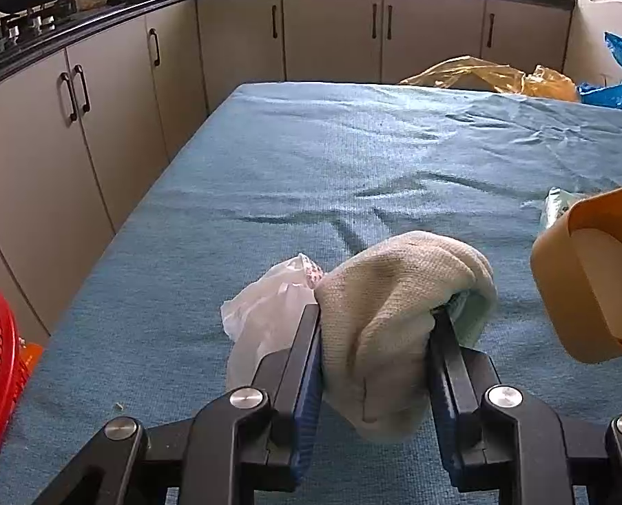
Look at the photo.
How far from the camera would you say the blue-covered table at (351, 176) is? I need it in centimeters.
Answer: 31.9 cm
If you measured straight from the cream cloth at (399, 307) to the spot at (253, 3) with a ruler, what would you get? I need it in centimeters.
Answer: 159.2 cm
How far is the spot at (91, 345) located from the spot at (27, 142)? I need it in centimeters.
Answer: 83.3 cm
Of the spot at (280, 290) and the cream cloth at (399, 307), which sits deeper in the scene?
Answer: the spot at (280, 290)
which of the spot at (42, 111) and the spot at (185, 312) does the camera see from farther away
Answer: the spot at (42, 111)
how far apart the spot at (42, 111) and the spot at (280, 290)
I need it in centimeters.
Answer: 96.6 cm
